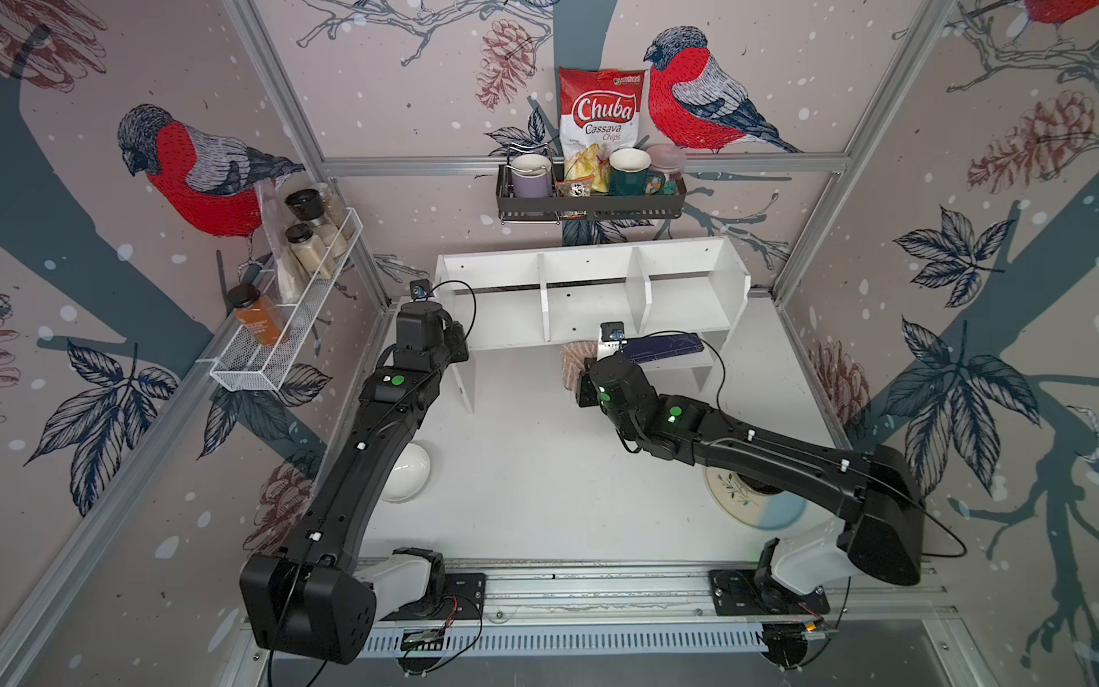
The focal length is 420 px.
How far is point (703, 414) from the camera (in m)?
0.545
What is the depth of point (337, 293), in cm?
106.5
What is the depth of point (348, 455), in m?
0.465
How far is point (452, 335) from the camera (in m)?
0.697
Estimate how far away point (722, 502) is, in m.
0.847
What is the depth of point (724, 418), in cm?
53.3
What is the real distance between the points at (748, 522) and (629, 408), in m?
0.455
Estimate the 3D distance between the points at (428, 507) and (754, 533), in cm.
66.0
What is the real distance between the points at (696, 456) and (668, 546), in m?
0.370
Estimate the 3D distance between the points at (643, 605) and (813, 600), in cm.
30.1
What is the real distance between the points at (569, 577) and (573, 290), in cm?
55.8
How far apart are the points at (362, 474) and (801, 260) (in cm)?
118.4
